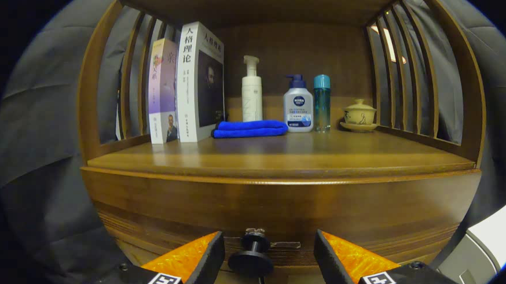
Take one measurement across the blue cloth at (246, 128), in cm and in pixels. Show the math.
True size ≈ 13.1 cm
Opposite edges: (214, 130), (287, 127)
Size in pixels = √((287 - 214)² + (130 - 127)²) = 73 px
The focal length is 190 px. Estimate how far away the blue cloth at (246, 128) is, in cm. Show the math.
Depth = focal length · true size / size in pixels = 190 · 13.1 / 73 = 34.1 cm
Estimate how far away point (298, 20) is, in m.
0.39
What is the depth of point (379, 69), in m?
0.39
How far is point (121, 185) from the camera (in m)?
0.15
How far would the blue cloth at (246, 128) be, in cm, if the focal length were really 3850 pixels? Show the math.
Depth = focal length · true size / size in pixels = 3850 · 13.1 / 73 = 690.9 cm
